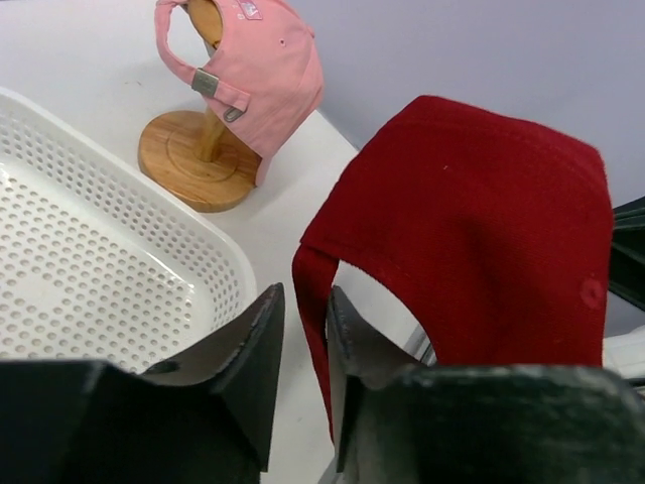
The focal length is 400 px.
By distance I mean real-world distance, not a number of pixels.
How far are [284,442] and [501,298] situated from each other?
9.0cm

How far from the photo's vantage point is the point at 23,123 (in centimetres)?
37.7

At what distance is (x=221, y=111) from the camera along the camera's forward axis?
368mm

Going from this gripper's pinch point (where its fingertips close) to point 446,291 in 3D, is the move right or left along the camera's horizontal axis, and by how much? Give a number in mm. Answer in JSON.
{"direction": "right", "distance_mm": 47}

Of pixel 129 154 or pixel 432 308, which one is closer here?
pixel 432 308

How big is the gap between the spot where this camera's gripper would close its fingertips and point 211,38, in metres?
0.290

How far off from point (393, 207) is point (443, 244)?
21mm

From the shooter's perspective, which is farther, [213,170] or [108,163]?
[213,170]

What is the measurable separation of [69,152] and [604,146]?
0.683 meters

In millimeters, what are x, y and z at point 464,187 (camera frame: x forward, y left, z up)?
(136, -49, 20)

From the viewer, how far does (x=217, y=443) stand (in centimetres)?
4.1

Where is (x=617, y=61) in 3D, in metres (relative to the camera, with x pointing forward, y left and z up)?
(0.508, -0.385, 0.241)

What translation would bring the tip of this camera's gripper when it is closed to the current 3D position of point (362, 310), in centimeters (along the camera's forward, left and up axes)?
(40.2, -6.3, -7.1)

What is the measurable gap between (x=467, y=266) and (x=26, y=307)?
0.394m

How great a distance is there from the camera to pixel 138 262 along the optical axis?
1.408 feet

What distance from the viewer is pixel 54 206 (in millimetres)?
417

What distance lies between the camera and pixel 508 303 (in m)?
0.128

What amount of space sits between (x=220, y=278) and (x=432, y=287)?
1.072ft

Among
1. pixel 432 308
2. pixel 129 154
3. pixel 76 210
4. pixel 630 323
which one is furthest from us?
pixel 630 323

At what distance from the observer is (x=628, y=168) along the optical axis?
1.846ft

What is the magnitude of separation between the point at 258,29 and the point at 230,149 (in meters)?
0.211

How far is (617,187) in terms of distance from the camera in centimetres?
58.3

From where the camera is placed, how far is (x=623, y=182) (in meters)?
0.576

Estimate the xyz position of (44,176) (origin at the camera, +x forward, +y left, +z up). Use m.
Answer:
(0.414, 0.291, 0.074)

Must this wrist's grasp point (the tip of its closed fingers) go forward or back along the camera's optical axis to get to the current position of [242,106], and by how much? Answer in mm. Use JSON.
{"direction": "forward", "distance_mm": 214}

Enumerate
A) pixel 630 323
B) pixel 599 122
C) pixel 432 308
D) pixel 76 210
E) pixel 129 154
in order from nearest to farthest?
pixel 432 308, pixel 76 210, pixel 129 154, pixel 599 122, pixel 630 323

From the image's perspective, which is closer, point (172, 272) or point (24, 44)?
point (172, 272)
